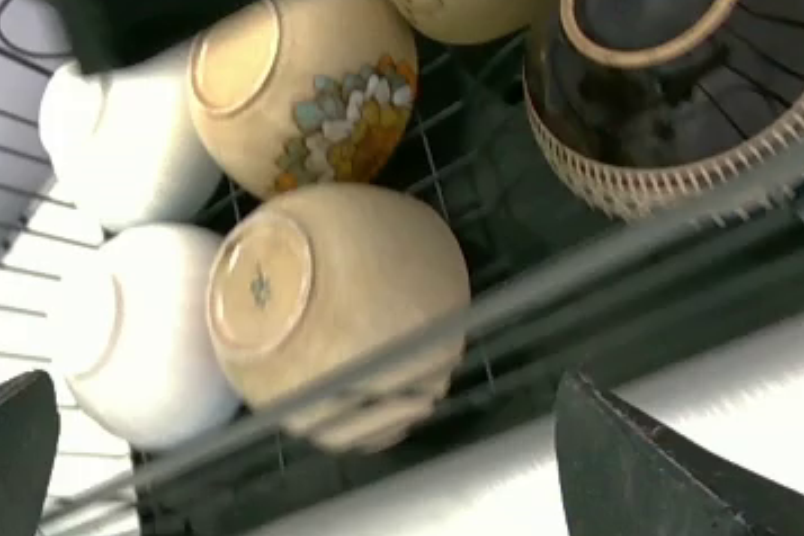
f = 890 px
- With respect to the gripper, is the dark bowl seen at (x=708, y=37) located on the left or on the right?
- right
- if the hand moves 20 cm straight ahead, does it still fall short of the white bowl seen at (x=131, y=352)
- no
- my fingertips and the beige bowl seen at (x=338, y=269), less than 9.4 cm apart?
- no
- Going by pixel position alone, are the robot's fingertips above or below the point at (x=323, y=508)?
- above
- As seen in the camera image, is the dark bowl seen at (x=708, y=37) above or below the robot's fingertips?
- above
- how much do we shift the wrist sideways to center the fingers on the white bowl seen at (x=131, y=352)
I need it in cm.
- 8.9 cm to the left
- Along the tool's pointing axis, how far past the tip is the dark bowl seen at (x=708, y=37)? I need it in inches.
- approx. 5.5 in
